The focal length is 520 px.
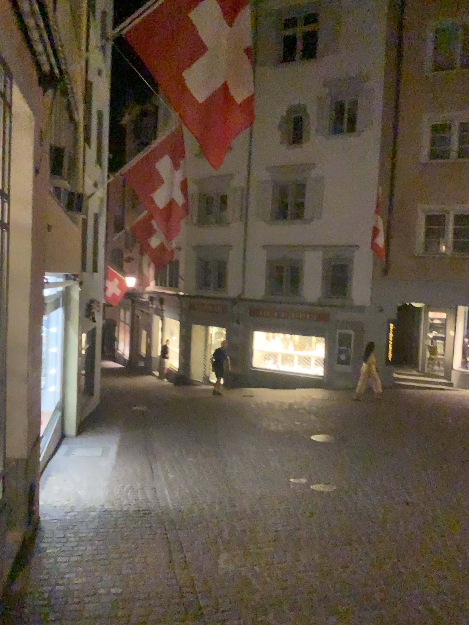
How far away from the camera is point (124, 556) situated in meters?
4.09

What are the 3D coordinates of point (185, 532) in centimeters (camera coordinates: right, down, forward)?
(-42, 199, 459)

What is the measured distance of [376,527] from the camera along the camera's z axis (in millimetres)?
4715

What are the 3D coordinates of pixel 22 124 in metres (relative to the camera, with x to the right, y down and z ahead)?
(-1.43, -1.23, 3.55)

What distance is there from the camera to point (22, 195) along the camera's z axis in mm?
3982

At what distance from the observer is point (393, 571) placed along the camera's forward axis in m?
3.84

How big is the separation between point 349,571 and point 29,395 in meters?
2.87

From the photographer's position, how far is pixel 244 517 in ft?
16.2

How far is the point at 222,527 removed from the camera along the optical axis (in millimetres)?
4703

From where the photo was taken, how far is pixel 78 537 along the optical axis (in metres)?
4.44

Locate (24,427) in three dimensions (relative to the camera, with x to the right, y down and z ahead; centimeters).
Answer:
(-166, 97, 416)

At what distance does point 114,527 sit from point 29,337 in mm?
1863

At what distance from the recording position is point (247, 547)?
428cm

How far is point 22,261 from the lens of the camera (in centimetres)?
414
